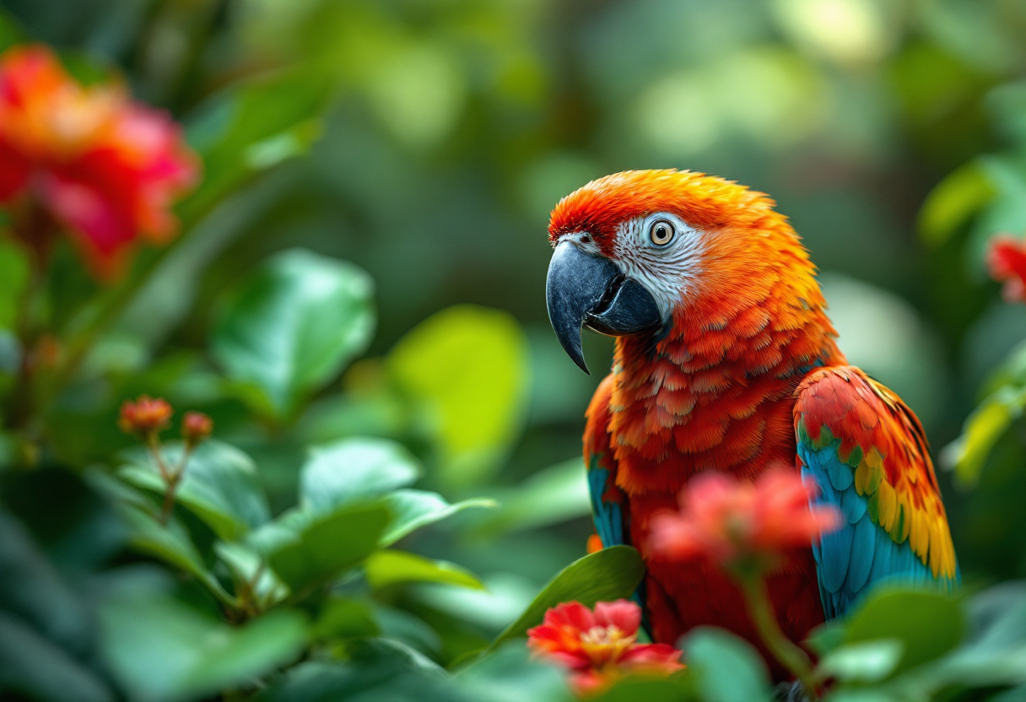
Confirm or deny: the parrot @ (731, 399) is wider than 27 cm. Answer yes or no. no
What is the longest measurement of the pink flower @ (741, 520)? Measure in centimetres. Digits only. 5.4
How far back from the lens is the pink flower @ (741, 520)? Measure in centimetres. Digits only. 35.5
